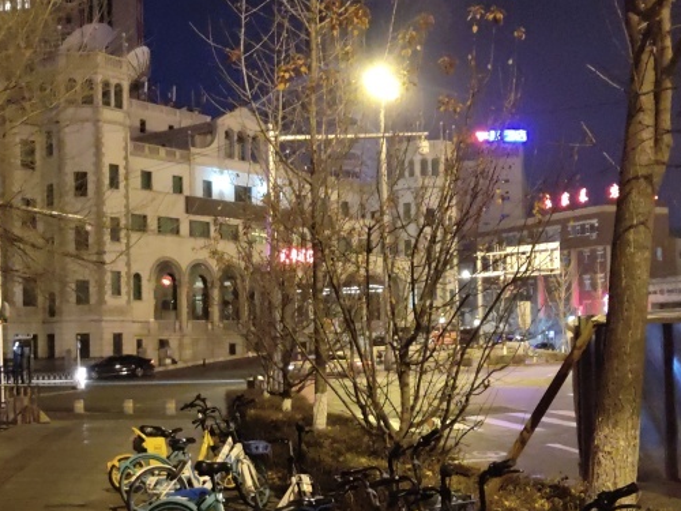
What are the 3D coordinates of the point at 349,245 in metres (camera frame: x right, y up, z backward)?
(0.09, 0.09, -10.40)

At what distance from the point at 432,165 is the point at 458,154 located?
2299mm

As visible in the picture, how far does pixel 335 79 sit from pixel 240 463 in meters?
5.21

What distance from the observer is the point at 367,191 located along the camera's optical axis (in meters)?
12.3

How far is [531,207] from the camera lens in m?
8.85

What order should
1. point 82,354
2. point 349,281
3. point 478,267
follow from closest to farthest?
point 349,281
point 478,267
point 82,354

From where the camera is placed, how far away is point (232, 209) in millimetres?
60942

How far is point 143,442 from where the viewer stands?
11.4 m

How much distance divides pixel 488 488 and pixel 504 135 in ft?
12.3

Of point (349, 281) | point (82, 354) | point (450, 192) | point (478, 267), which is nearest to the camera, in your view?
point (450, 192)

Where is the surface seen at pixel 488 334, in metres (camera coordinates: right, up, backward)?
(1.36, -0.74, -9.13)

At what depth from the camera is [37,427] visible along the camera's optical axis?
24.1 metres

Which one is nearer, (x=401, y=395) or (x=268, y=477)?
(x=401, y=395)

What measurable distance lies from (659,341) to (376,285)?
4.48 meters

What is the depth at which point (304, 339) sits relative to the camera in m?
14.7

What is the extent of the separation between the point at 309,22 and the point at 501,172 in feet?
12.8

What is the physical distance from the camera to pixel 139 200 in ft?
204

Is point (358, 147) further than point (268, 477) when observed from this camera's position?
Yes

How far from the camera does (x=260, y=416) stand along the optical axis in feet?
48.6

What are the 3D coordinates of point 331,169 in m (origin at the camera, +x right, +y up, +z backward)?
(-0.12, 1.06, -12.25)

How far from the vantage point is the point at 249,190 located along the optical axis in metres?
16.0

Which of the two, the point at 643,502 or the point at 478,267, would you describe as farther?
the point at 478,267

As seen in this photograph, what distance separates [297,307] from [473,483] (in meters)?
6.58
